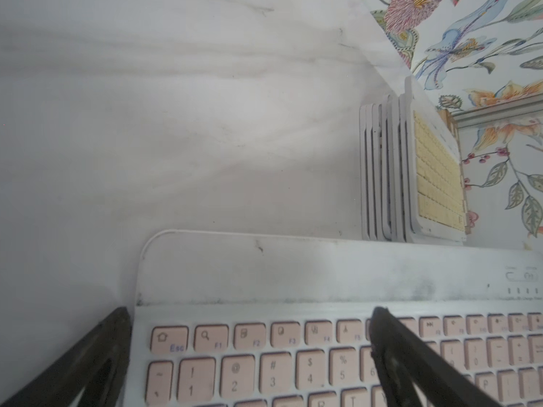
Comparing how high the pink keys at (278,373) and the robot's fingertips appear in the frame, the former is lower.
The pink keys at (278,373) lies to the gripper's right.
